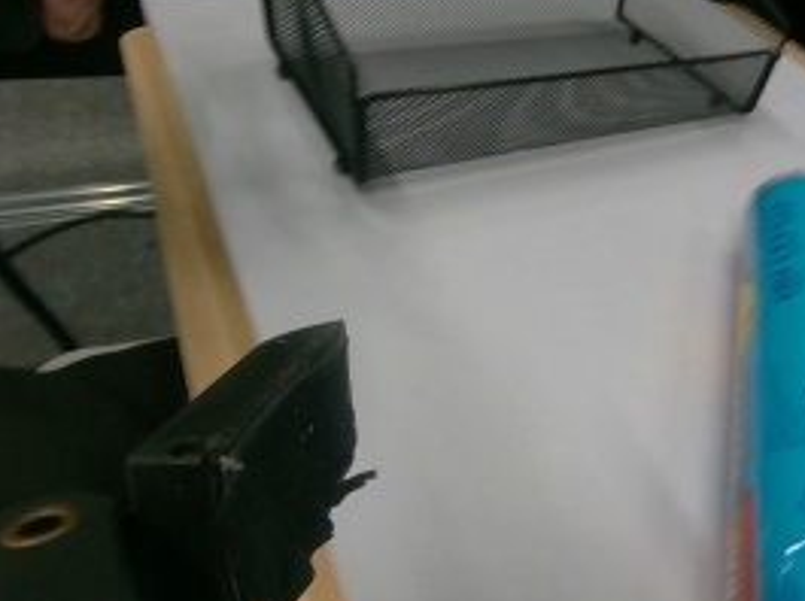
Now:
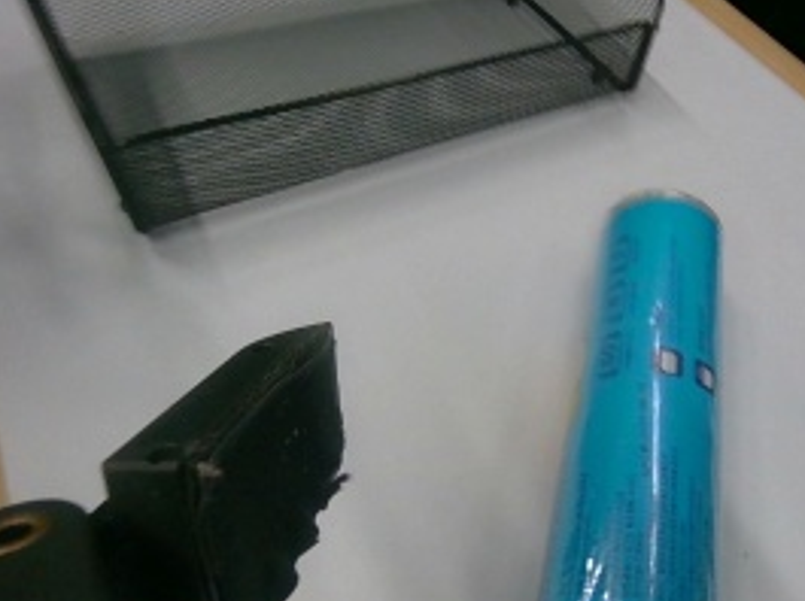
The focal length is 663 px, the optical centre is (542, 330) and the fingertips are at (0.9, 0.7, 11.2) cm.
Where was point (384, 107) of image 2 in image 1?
[529, 101]
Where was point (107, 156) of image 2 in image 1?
[328, 119]
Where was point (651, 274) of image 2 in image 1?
out of view
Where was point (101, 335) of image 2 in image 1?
[327, 258]
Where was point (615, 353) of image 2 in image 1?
[784, 284]
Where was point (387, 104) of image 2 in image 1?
[531, 99]
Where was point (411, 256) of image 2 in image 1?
[569, 224]
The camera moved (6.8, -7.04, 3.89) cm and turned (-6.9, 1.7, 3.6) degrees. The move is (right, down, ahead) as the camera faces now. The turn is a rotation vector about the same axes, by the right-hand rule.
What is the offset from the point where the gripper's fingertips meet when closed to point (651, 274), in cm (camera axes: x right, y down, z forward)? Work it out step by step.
In image 1: out of view, so can't triangulate
Depth: about 27.0 cm
Right of the camera = (x - centre x) * depth / focal length = (651 - 542) * 27.0 / 663 = 4.4 cm
Down from the camera = (y - centre y) * depth / focal length = (274 - 330) * 27.0 / 663 = -2.3 cm
Offset = (right, down, depth) - fingertips = (4.4, -2.3, 27.0) - (0.9, 0.7, 11.2) = (3.5, -3.0, 15.8) cm
Would closing now pinch that exact spot? no
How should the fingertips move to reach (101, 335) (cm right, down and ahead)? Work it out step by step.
In image 1: (327, 258)
Lens distortion: small
Corrected for the turn = (327, 258) rotated by (6.9, -1.7, -3.6) degrees = (294, 189)
Disparity in x = 294 - 101 = 193 px
Pixels from centre = 294 - 542 = -248 px
Depth = (focal length * move right - pixels from centre * move ahead) / disparity = (663 * 6.8 - (-248) * 3.89) / 193 = (4508.4 - (-964.72)) / 193 = 5473.12 / 193 = 28.4 cm
Right of the camera: about -19.1 cm
Down from the camera: about 0.2 cm
Offset = (right, down, depth) - fingertips = (-19.1, 0.2, 28.4) - (0.9, 0.7, 11.2) = (-20.0, -0.5, 17.2) cm
Would closing now pinch that exact spot? no
